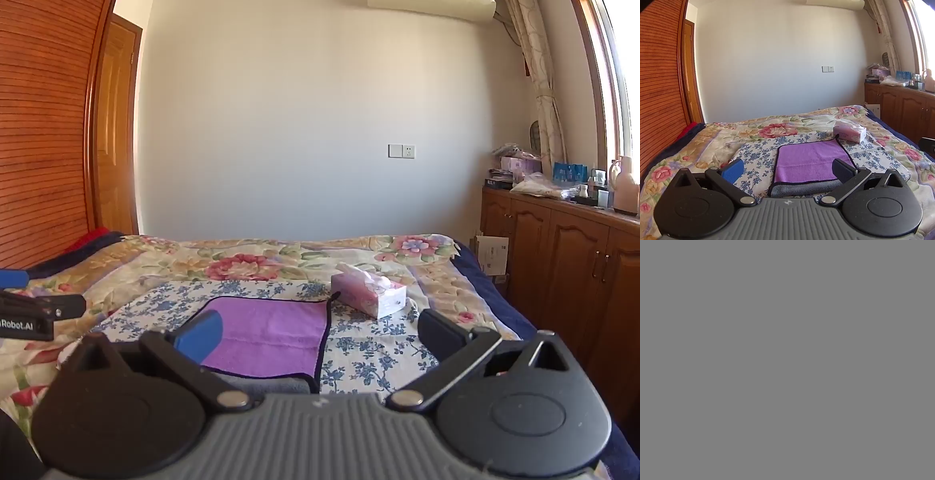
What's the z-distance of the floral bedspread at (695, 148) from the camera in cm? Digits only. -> 68.9
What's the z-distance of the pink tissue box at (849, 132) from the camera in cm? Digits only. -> 62.5
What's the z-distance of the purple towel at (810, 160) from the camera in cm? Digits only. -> 51.9
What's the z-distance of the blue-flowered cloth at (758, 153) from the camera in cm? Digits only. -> 63.1
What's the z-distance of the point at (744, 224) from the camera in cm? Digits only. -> 4.4
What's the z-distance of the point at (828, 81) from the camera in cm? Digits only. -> 184.0
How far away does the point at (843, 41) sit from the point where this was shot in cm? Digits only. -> 163.0
